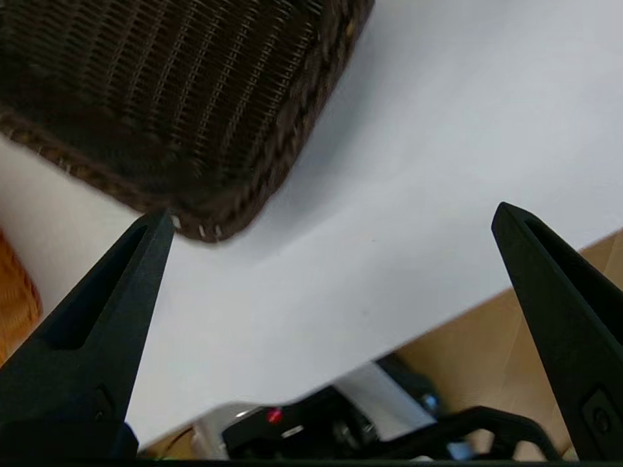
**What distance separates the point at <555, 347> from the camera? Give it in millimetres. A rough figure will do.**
104 mm.

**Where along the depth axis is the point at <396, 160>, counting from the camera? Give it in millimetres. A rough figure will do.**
315 mm.

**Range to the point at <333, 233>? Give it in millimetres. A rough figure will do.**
310 mm.

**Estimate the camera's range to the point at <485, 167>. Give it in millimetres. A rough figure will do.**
322 mm.

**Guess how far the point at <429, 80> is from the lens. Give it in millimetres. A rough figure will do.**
316 mm.

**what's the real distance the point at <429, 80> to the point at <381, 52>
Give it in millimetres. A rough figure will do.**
41 mm.

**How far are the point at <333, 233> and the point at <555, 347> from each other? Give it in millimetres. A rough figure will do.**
213 mm.

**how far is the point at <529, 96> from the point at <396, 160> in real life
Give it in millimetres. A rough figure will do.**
112 mm.

